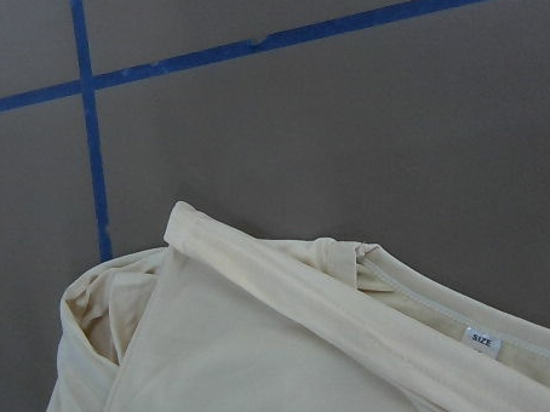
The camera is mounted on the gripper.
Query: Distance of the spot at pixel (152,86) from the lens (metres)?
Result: 0.383 m
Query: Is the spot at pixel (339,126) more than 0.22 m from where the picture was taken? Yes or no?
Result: yes
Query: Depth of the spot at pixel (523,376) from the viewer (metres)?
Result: 0.294 m
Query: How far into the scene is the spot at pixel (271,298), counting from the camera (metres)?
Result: 0.345 m
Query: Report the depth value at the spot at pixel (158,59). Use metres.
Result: 0.381 m
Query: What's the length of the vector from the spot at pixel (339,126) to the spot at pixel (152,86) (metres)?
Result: 0.135 m
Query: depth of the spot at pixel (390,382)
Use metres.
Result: 0.321 m
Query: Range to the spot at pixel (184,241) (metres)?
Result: 0.356 m
